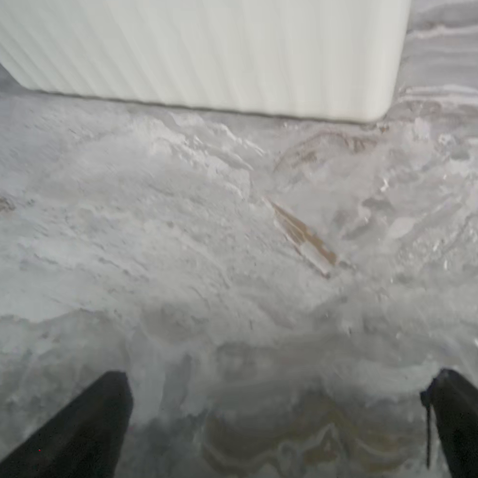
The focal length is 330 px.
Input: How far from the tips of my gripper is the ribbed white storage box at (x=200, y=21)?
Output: 16.9 cm.
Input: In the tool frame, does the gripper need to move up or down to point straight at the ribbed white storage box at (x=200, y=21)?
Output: Up.
